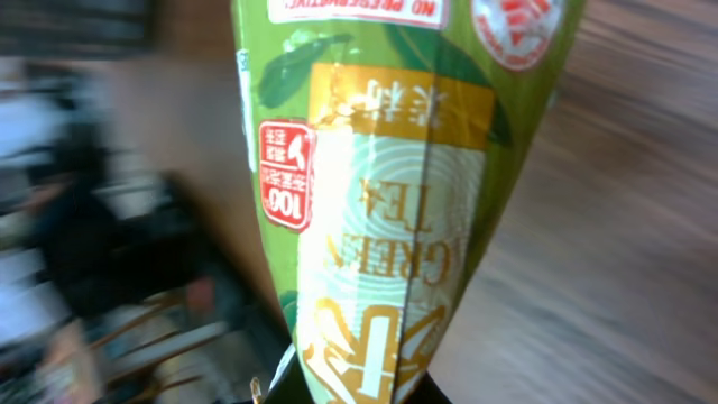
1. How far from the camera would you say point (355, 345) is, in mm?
Roughly 61mm from the viewpoint.
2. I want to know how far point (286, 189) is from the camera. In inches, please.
Approximately 2.6in.
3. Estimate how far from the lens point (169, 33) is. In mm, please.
Roughly 405mm.
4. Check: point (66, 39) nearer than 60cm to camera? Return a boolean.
true
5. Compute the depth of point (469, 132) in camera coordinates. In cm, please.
Depth: 6.1cm.
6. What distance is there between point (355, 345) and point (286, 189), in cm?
That's roughly 3.0cm.
